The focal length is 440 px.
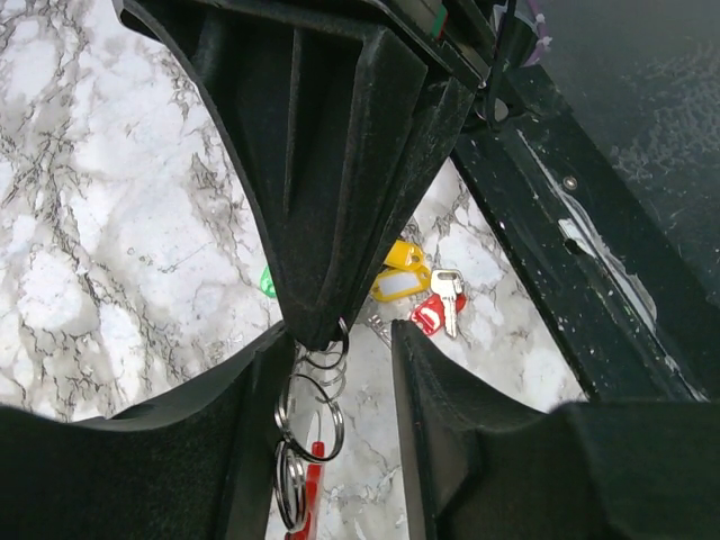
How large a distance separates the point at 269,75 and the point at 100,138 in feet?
1.10

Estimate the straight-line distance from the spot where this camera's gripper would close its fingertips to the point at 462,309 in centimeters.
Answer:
19.4

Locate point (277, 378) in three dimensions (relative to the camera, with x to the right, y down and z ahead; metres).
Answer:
(-0.022, 0.026, 0.112)

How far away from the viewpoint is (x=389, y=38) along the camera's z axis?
86 mm

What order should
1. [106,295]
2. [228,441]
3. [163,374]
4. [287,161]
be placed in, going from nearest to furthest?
[228,441] → [287,161] → [163,374] → [106,295]

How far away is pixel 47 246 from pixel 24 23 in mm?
268

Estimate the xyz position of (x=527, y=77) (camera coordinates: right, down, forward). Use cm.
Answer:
(15.8, -19.3, 42.5)

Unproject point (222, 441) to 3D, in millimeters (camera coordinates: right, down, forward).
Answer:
(-23, 26, 70)

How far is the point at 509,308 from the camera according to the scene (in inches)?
12.88

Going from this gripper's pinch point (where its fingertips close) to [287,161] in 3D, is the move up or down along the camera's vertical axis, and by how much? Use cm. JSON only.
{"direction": "up", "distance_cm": 4.8}

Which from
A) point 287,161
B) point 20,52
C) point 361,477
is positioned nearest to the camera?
point 287,161

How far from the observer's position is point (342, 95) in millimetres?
107

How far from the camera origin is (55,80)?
406mm

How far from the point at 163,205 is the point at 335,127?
0.953ft

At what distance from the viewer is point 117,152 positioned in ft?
1.23

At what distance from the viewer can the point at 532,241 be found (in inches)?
13.89

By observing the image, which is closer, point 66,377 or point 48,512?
point 48,512

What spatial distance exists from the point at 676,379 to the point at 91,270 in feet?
1.42

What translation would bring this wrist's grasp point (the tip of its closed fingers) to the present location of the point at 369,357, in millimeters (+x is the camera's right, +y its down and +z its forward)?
(11, 38, 159)

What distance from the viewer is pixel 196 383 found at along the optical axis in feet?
0.30

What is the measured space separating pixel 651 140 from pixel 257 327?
38.5 cm

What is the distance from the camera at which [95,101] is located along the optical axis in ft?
1.30

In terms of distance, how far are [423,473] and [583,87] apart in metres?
0.46

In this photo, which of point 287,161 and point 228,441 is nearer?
point 228,441

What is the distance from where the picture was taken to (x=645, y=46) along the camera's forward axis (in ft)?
1.48

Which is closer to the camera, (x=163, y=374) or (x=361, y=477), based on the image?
(x=361, y=477)

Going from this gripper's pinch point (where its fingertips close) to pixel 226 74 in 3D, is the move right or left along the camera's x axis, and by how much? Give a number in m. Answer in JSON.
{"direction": "left", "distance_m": 0.032}
